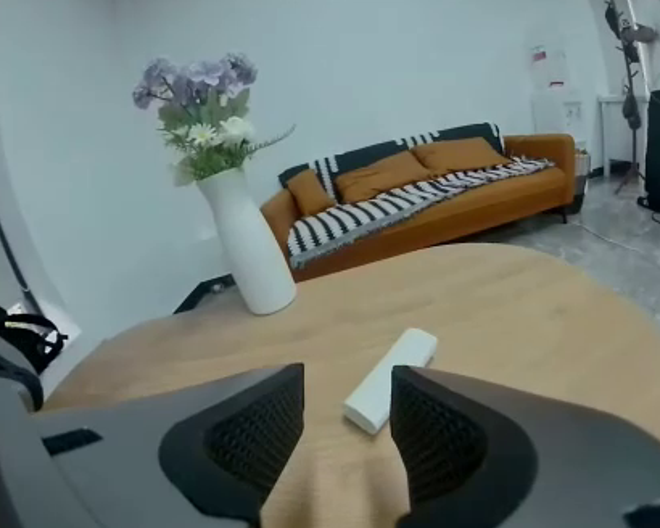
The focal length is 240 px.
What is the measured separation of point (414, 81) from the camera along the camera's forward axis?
4.137 feet

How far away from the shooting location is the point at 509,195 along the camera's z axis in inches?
37.09

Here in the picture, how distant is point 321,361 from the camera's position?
0.906 feet

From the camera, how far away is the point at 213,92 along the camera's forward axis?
0.867ft

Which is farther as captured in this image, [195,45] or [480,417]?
[195,45]

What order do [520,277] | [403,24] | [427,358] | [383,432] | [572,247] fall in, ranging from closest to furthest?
[383,432], [427,358], [520,277], [572,247], [403,24]

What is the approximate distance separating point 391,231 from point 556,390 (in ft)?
2.924

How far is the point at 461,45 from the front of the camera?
1130 mm

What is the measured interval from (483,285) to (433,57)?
5.562 ft

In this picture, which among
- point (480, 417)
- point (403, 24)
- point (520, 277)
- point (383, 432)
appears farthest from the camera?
point (403, 24)

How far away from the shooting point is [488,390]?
0.071m

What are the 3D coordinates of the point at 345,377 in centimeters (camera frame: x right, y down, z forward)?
(1.5, 12.0, 24.5)

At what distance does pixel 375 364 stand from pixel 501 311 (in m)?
0.161

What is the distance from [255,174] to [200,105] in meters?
1.340

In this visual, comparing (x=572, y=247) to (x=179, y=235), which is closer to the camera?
(x=572, y=247)

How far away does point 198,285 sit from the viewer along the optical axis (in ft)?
5.555

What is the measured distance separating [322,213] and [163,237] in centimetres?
105.9

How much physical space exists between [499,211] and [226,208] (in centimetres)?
115.7

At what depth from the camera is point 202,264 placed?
1683mm

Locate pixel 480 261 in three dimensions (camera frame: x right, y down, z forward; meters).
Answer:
(0.240, -0.002, 0.347)

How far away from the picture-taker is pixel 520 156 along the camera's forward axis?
1174 mm

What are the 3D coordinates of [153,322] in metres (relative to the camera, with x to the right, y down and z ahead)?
(-0.405, 0.138, 0.492)

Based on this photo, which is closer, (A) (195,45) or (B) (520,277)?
(B) (520,277)
